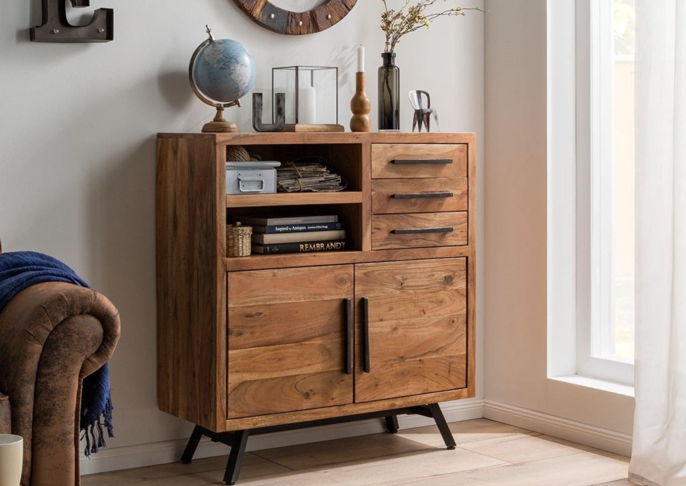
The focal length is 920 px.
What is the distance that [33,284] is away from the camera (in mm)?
2117

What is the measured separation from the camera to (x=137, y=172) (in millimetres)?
2865

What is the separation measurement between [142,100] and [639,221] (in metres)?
1.55

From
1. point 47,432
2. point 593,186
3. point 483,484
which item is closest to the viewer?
point 47,432

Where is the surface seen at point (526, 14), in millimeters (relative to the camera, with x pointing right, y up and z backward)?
(667, 828, -3328)

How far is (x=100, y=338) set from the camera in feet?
6.55

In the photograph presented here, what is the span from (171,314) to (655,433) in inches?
58.7

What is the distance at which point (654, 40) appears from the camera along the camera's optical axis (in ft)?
8.56

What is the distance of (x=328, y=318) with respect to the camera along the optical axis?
9.27ft

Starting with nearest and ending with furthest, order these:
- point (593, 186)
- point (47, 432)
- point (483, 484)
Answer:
point (47, 432)
point (483, 484)
point (593, 186)

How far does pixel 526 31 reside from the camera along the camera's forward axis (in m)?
3.34

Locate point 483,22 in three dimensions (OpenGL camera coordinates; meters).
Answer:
(0.54, 0.85, -3.52)

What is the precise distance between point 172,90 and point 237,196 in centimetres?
49

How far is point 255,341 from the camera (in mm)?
2705

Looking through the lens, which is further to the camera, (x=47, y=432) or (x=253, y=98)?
(x=253, y=98)

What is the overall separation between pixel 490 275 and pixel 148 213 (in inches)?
53.5

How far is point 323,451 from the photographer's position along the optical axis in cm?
311

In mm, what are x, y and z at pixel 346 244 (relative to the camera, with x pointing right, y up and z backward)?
(10, -5, -2939)

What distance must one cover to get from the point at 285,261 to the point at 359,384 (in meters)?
0.47

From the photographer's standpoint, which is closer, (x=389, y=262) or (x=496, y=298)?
(x=389, y=262)

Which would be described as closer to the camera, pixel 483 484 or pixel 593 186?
pixel 483 484

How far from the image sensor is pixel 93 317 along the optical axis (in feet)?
6.56

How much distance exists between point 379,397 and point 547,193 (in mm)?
974
